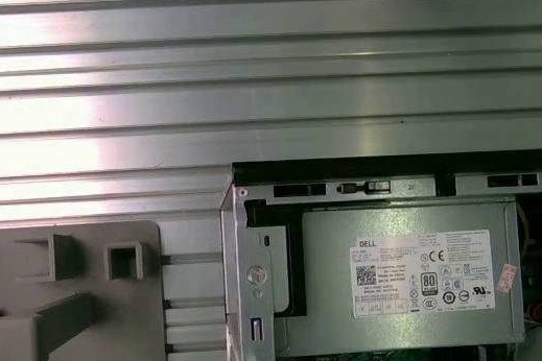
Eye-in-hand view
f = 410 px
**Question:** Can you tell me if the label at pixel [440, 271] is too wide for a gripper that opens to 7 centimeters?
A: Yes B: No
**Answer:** B: No

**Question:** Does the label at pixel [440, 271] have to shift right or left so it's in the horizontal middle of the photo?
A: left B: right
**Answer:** A: left

